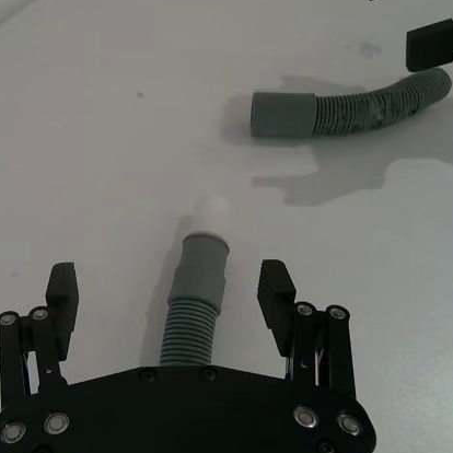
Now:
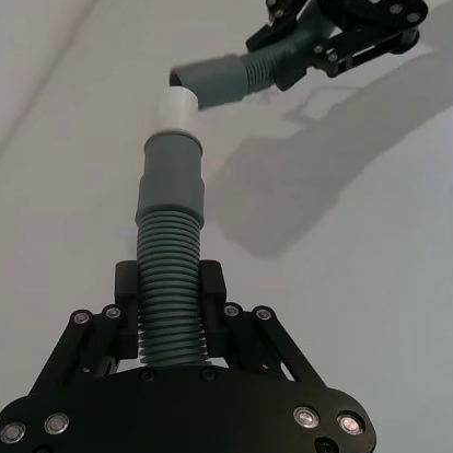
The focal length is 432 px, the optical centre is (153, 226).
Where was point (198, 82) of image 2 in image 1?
moved
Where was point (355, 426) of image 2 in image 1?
on the gripper
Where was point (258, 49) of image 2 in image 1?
moved
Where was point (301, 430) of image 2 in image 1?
on the gripper
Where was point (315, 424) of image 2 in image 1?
on the gripper
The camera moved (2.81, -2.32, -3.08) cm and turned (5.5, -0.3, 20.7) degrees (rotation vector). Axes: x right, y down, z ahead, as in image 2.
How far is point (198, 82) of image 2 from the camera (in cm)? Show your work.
In image 1: it moved, so can't triangulate
Depth ≈ 21.5 cm
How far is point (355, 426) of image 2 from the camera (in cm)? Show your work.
In image 1: it moves with the camera, so can't triangulate
Depth ≈ 9.9 cm
